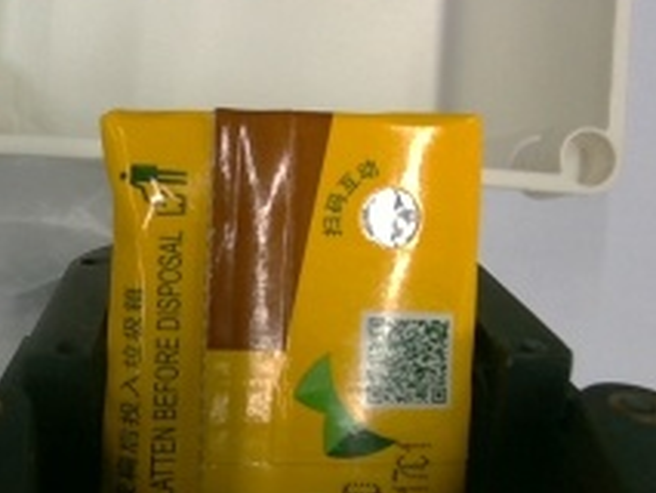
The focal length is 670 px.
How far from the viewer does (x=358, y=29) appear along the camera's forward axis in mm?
266

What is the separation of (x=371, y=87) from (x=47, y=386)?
21.7cm

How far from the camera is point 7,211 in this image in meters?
0.17

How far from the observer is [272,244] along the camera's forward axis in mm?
72

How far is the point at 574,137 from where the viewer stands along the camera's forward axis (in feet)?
0.66

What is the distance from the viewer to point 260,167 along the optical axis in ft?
0.24

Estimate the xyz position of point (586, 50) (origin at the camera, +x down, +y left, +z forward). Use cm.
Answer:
(-5.7, -7.4, 21.0)

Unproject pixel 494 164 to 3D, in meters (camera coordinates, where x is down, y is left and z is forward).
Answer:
(-0.027, -0.053, 0.232)

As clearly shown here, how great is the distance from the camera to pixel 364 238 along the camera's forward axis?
7.5 cm

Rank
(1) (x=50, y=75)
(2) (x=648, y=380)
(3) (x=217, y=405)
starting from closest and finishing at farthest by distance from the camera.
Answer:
(3) (x=217, y=405) < (1) (x=50, y=75) < (2) (x=648, y=380)

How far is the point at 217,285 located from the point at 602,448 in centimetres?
4.1

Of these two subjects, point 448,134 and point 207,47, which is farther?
point 207,47

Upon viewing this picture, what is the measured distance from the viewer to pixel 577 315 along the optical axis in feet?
0.94

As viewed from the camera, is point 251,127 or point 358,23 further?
point 358,23

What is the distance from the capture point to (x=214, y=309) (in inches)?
2.80

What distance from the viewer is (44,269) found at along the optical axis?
187 mm

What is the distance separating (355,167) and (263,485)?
1.43 inches

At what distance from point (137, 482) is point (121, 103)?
196 mm

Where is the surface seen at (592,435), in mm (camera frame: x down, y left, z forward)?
(19, -26, 70)

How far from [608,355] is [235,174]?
0.839 feet

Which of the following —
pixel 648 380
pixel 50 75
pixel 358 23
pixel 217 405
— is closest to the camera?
pixel 217 405

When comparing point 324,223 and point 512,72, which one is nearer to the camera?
point 324,223

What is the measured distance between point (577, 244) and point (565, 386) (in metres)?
0.22
